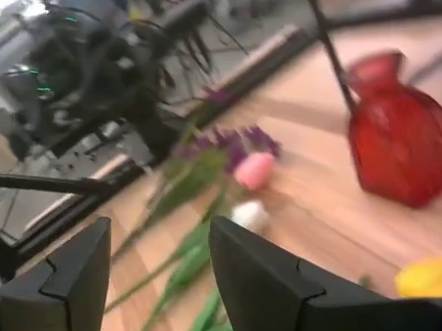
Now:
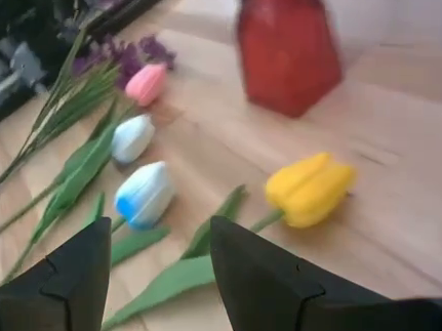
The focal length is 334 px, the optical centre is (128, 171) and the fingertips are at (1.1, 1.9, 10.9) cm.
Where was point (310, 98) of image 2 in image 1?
[431, 190]
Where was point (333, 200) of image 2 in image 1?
out of view
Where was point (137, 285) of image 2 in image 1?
out of view
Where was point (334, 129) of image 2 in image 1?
out of view
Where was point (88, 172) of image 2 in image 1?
[205, 252]
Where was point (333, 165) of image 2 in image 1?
out of view
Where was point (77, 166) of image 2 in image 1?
[193, 246]
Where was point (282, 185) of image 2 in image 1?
[416, 281]
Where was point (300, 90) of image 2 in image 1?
[420, 183]
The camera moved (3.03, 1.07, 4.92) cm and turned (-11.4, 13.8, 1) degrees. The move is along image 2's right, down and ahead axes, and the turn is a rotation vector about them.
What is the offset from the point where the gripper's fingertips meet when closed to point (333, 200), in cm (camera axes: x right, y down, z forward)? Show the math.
In image 1: out of view, so can't triangulate
Depth by eye ≈ 16.9 cm
Right of the camera = (x - centre x) * depth / focal length = (333 - 128) * 16.9 / 334 = 10.4 cm
Down from the camera = (y - centre y) * depth / focal length = (200 - 171) * 16.9 / 334 = 1.5 cm
From the fingertips = (right, down, depth) - fingertips = (10.4, 1.5, 16.9) - (1.1, 1.9, 10.9) = (9.3, -0.4, 6.0) cm
Between the fingers? no
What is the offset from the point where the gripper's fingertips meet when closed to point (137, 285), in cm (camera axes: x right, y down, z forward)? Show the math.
In image 1: out of view, so can't triangulate
Depth by eye ≈ 21.3 cm
Right of the camera = (x - centre x) * depth / focal length = (137 - 128) * 21.3 / 334 = 0.6 cm
Down from the camera = (y - centre y) * depth / focal length = (285 - 171) * 21.3 / 334 = 7.3 cm
From the fingertips = (right, down, depth) - fingertips = (0.6, 7.3, 21.3) - (1.1, 1.9, 10.9) = (-0.5, 5.4, 10.4) cm
Between the fingers? no
